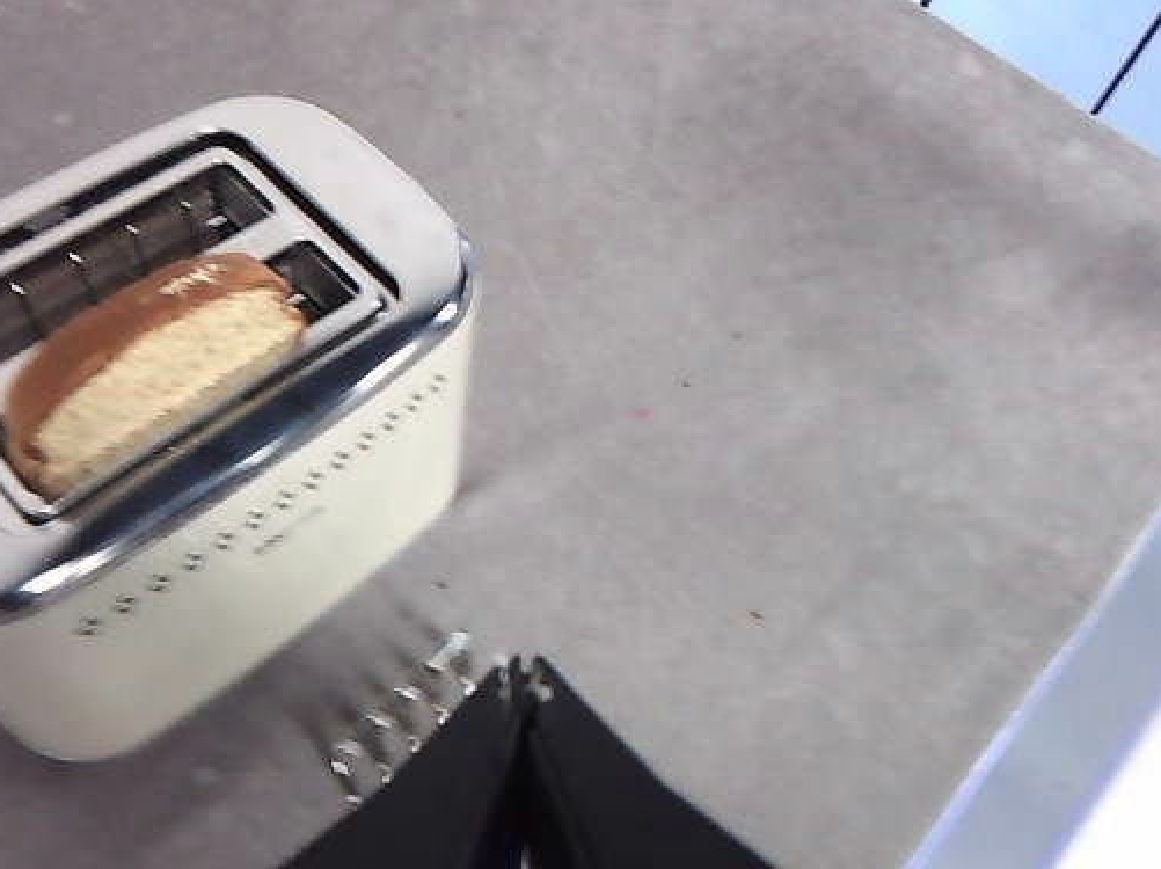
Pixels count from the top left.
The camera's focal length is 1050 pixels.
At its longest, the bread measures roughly 106 mm.
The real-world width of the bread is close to 49 mm.
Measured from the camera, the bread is 349 mm away.
